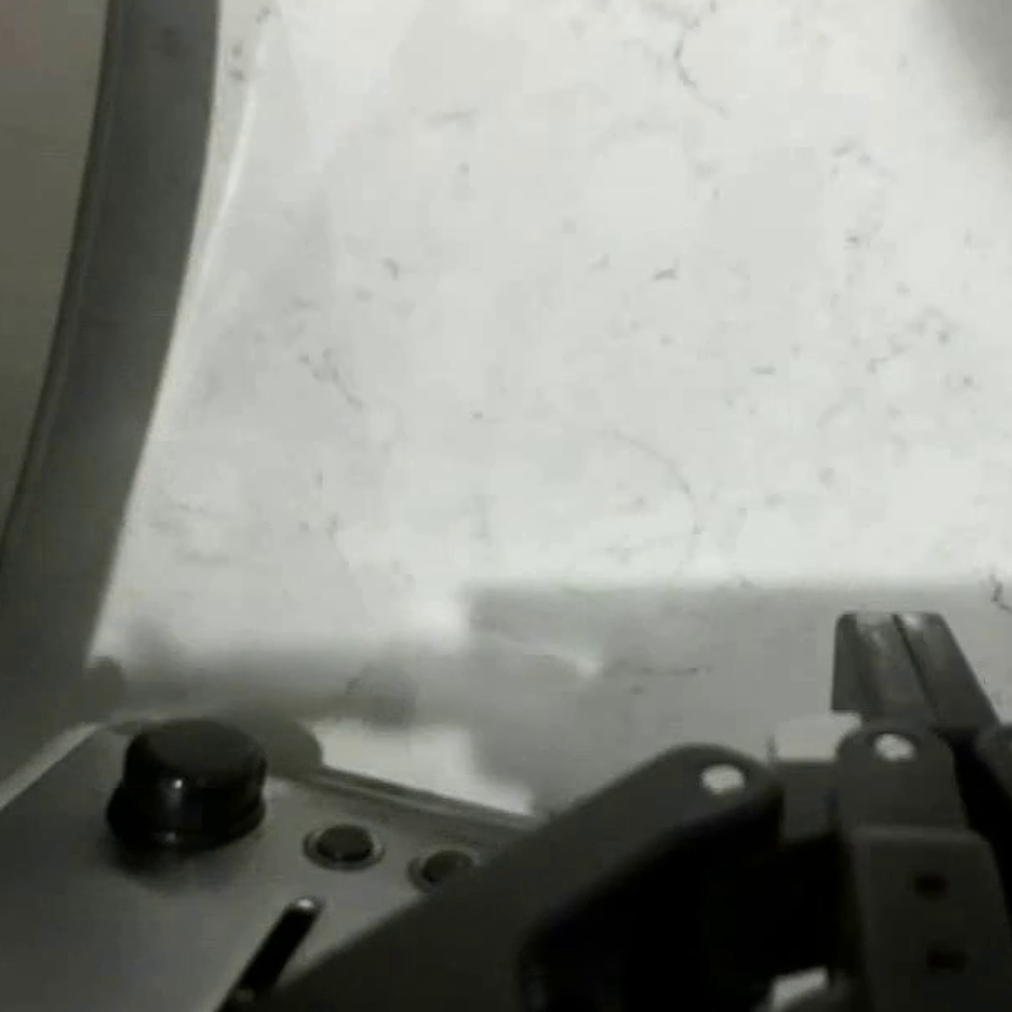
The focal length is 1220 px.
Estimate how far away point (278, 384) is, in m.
0.27
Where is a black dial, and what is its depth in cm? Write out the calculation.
Pixel: (187, 780)
Opposite edges: (110, 794), (266, 780)
Size in pixels = sqrt((266 - 110)^2 + (794 - 780)^2) = 157 px
Real size: about 2.9 cm
Distance from the camera = focal length * real size / size in pixels = 1220 * 2.9 / 157 = 22.5 cm
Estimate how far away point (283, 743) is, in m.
0.30
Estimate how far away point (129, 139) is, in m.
0.26
